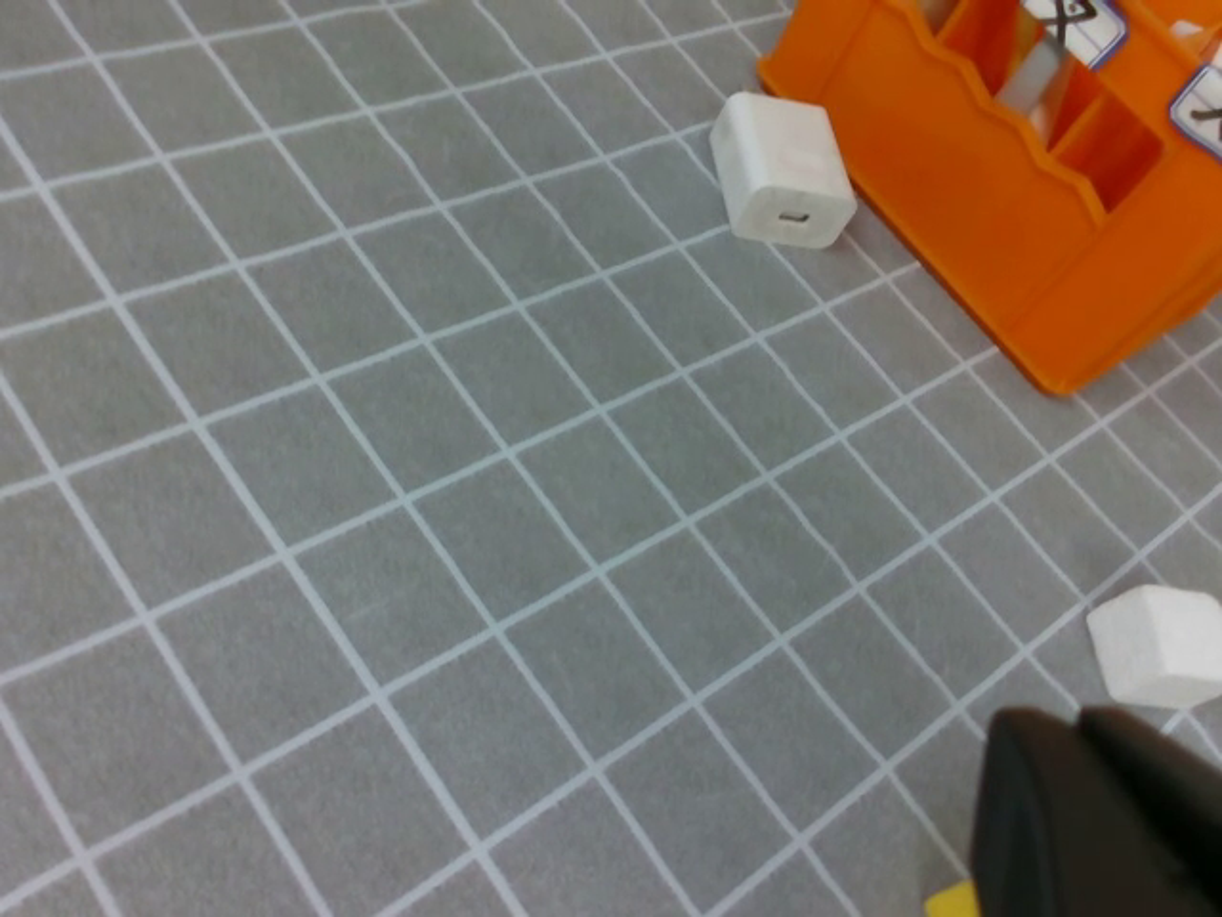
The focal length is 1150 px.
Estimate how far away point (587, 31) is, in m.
0.498
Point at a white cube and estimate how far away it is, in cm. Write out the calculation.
Pixel: (1163, 644)
Endpoints: (1154, 585), (1154, 707)
Apparent size = 707 − 585 = 122 px
True size ≈ 4.2 cm
Depth = focal length × true size / apparent size = 1150 × 4.2 / 122 = 39.6 cm
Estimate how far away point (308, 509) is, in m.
0.333
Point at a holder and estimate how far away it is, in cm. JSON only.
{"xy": [993, 172], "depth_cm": 45.6}
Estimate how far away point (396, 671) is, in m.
0.316
